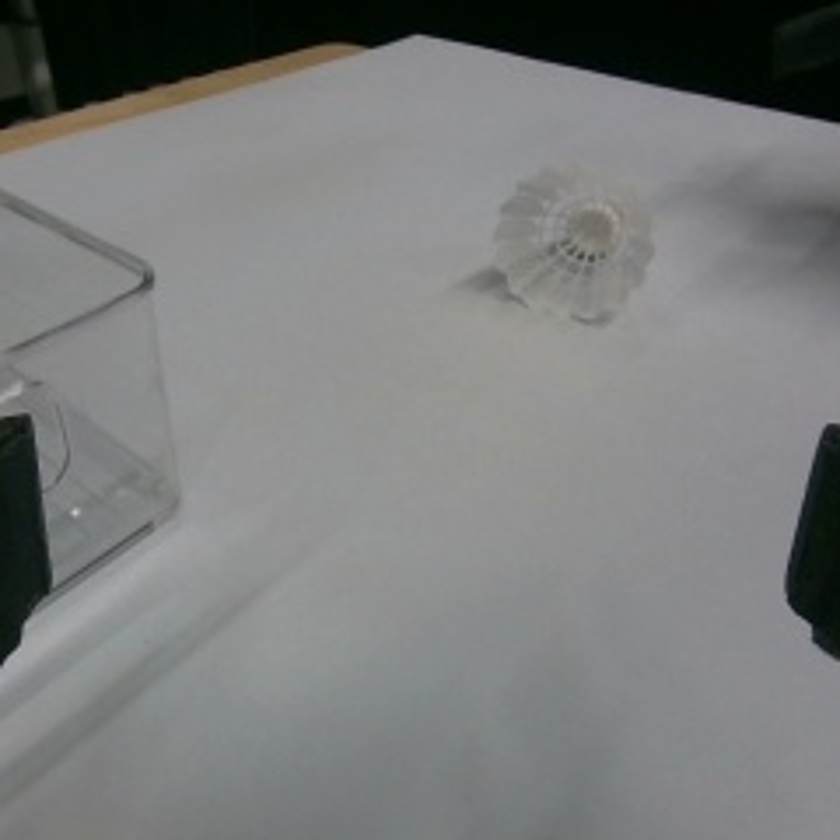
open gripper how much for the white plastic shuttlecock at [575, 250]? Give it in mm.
61

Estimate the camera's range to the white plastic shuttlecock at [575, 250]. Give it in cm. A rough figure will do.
31

